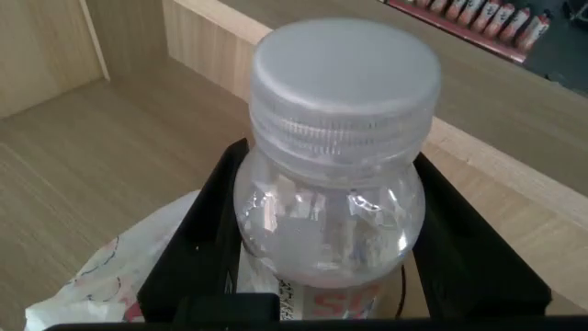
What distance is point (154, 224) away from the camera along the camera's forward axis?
316 millimetres

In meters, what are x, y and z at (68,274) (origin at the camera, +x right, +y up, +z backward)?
(-0.242, -0.122, -0.318)

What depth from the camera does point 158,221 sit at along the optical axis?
1.049 ft

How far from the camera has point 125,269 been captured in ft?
0.956

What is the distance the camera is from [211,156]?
45.4cm

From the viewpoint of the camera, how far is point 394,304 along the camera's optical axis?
37.6cm

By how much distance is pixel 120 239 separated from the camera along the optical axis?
297mm

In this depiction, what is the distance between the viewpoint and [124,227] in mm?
362

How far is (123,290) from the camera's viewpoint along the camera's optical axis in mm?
283

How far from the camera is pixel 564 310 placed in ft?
1.163
